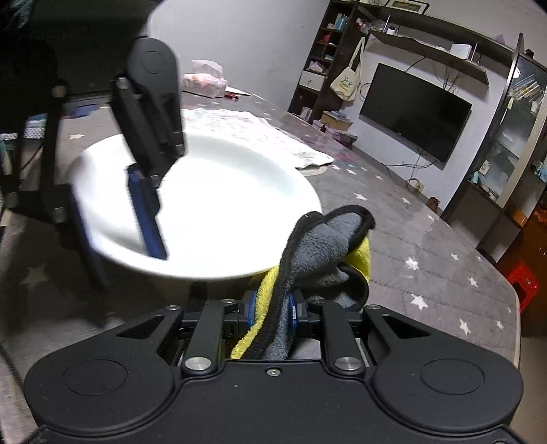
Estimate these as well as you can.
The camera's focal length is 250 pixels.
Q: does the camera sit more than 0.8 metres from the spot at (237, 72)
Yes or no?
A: yes
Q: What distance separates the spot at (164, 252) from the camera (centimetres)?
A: 14.1 centimetres
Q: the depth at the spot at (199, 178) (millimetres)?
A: 260 millimetres
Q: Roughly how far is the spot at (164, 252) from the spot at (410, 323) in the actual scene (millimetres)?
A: 131 millimetres
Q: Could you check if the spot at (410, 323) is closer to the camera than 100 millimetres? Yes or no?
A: yes
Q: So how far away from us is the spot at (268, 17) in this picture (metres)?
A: 1.815 metres
